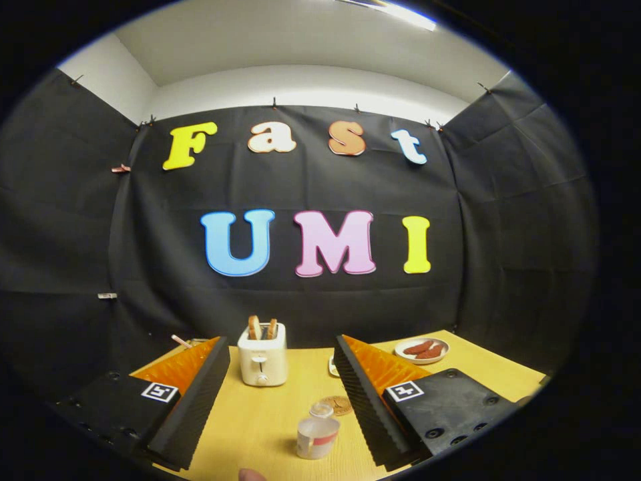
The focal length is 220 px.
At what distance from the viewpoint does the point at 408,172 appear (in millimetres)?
1036

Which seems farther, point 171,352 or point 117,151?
point 117,151

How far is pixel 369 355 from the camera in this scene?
11.1 centimetres

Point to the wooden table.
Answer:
(267, 417)

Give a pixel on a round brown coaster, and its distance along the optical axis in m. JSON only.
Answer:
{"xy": [337, 405], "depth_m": 0.361}

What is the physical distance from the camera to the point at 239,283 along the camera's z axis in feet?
2.545

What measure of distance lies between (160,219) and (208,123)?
62.3 centimetres

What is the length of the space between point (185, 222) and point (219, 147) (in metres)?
0.432

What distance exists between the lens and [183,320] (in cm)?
71.0

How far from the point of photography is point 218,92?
94.5 cm

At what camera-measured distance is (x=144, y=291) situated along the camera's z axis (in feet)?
2.229

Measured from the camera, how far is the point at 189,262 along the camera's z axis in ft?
2.447

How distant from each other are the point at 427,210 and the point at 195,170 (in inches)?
44.43

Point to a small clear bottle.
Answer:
(317, 433)

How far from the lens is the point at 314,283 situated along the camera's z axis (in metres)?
0.833

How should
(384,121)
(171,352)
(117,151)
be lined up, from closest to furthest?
1. (171,352)
2. (117,151)
3. (384,121)

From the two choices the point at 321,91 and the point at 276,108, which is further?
the point at 321,91

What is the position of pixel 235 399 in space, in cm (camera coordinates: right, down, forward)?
(-18.7, 44.4, 36.3)

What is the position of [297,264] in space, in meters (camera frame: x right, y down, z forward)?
(-0.087, 0.104, 0.832)

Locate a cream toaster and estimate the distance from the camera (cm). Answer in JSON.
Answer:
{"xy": [263, 361], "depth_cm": 42.6}

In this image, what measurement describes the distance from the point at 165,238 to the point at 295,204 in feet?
1.861
